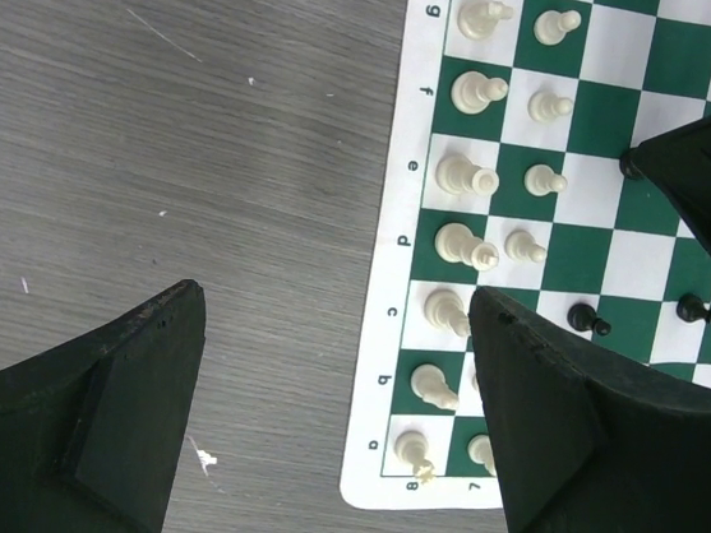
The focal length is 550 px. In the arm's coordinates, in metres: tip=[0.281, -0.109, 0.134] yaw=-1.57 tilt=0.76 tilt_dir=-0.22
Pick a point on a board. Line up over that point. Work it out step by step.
Board: at (707, 0)
Going straight down, the gripper lands at: (286, 233)
Offset right in the image ≈ 0.220 m
Offset up in the image ≈ 0.119 m
Image right, in the arm's axes = (cos(yaw), sin(yaw)) = (cos(-1.57), sin(-1.57)) = (0.001, -1.000)
Image up, in the arm's axes = (-sin(yaw), cos(yaw)) = (1.000, 0.001)
Move = offset right * image right + offset up * image up = 0.220 * (0.001, -1.000) + 0.119 * (1.000, 0.001) = (0.119, -0.220) m
Goal = tip + move = (0.281, -0.109) + (0.119, -0.220) = (0.400, -0.329) m
Length of the move = sqrt(0.119^2 + (-0.220)^2) = 0.250 m
Lined up already (within 0.02 m)? 0.250 >= 0.02, so no
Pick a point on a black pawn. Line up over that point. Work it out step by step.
Black pawn: at (582, 319)
Going straight down, the gripper lands at: (286, 233)
Offset right in the image ≈ 0.158 m
Offset up in the image ≈ -0.049 m
Image right, in the arm's axes = (cos(yaw), sin(yaw)) = (cos(-1.57), sin(-1.57)) = (0.001, -1.000)
Image up, in the arm's axes = (-sin(yaw), cos(yaw)) = (1.000, 0.001)
Move = offset right * image right + offset up * image up = 0.158 * (0.001, -1.000) + (-0.049) * (1.000, 0.001) = (-0.049, -0.158) m
Goal = tip + move = (0.281, -0.109) + (-0.049, -0.158) = (0.232, -0.267) m
Length of the move = sqrt((-0.049)^2 + (-0.158)^2) = 0.165 m
Lined up already (within 0.02 m)? 0.165 >= 0.02, so no
